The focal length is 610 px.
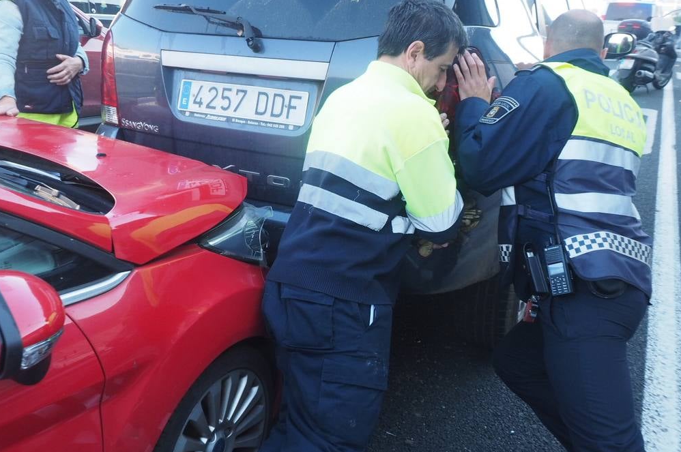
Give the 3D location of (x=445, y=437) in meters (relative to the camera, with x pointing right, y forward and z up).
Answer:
(0.44, 2.65, -0.90)

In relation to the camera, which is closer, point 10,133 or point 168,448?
point 168,448

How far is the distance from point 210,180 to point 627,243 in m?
1.37

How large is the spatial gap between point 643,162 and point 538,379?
6.01 m

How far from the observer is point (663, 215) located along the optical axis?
5.51 metres

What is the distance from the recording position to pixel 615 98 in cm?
196

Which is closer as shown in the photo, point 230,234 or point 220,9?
point 230,234

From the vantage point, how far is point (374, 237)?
6.20 ft

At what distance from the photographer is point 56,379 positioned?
4.50ft

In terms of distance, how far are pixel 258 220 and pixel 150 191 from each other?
1.46ft

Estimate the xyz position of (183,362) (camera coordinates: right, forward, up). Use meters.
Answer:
(-0.44, 1.72, -0.38)

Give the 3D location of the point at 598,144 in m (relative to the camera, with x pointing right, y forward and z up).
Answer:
(0.78, 1.87, 0.25)

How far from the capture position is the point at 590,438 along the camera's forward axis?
1.90 m

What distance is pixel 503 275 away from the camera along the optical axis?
87.5 inches

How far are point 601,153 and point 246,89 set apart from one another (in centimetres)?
138

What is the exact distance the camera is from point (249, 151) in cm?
255

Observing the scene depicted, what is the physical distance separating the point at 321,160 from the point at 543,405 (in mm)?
1255

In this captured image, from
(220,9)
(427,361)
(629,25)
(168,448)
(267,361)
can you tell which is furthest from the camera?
(629,25)

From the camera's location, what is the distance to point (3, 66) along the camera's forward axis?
308 centimetres

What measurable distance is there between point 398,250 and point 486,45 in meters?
1.04

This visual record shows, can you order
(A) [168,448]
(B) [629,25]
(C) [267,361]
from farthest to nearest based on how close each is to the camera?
(B) [629,25] → (C) [267,361] → (A) [168,448]

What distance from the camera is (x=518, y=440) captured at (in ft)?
8.69

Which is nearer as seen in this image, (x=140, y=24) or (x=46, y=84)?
(x=140, y=24)
